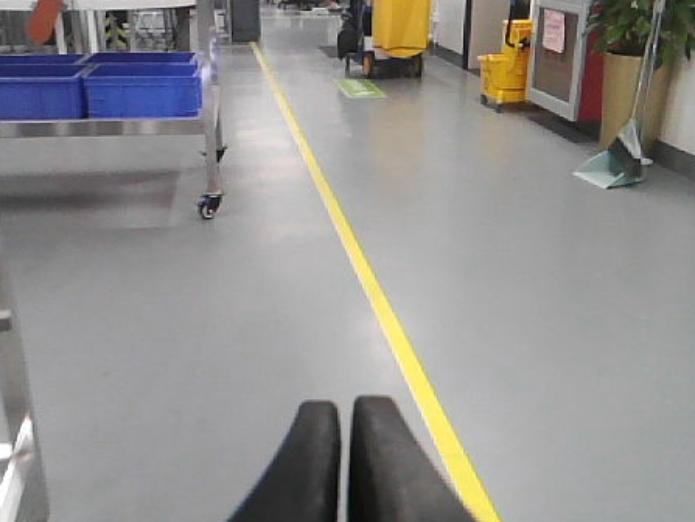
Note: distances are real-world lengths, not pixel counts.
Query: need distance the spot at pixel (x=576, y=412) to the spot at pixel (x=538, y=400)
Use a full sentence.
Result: Between the spot at pixel (x=576, y=412) and the spot at pixel (x=538, y=400), the distance is 0.3 feet.
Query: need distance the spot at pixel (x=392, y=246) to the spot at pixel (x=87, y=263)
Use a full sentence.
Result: Between the spot at pixel (x=392, y=246) and the spot at pixel (x=87, y=263), the distance is 3.5 feet.
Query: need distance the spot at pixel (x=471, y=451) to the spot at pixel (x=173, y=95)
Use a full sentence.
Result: Between the spot at pixel (x=471, y=451) and the spot at pixel (x=173, y=95), the distance is 6.2 feet.
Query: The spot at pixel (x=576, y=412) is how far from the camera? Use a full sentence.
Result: The scene depth at the spot at pixel (x=576, y=412) is 6.0 feet.
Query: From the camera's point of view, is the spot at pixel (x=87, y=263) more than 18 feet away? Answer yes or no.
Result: No
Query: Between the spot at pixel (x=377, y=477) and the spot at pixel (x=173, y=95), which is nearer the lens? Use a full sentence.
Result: In the comparison between the spot at pixel (x=173, y=95) and the spot at pixel (x=377, y=477), the closer to the camera is the spot at pixel (x=377, y=477).
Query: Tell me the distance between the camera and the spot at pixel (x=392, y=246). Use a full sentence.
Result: The spot at pixel (x=392, y=246) sits 9.1 feet from the camera.
